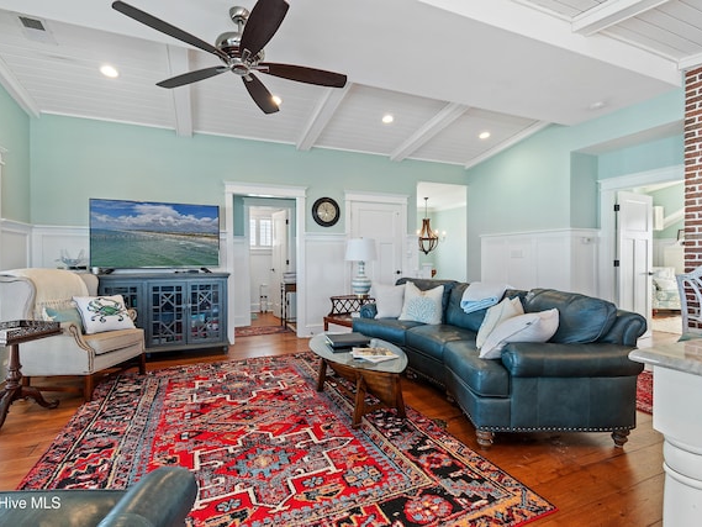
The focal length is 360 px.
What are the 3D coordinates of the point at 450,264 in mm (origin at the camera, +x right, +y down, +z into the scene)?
(2883, 33, 10499)

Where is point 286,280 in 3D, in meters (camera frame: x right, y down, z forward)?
(-1.13, 0.30, 6.31)

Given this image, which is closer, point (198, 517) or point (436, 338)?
point (198, 517)

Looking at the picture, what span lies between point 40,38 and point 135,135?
1.52 metres

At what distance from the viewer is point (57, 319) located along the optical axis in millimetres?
3034

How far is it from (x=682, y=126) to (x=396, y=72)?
10.1 feet

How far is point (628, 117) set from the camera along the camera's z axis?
4.02m

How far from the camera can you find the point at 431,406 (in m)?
2.83

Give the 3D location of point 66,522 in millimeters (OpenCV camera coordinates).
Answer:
(-726, 659, 901)

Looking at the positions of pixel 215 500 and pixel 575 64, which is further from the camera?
pixel 575 64

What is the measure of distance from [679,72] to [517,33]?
2108 mm

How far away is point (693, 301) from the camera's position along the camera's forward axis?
310cm

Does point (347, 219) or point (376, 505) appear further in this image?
point (347, 219)

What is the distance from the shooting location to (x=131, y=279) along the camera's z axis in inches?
155

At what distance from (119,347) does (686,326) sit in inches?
184

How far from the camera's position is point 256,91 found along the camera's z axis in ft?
8.90

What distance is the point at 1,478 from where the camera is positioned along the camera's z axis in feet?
6.07

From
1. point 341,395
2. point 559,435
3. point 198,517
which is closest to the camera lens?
point 198,517

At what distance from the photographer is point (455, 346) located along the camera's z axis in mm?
2685

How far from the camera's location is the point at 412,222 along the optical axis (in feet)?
19.9

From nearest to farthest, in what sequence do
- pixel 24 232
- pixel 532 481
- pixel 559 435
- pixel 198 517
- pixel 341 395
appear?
1. pixel 198 517
2. pixel 532 481
3. pixel 559 435
4. pixel 341 395
5. pixel 24 232

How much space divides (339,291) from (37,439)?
3.87 m

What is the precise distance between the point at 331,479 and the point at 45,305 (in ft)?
9.44
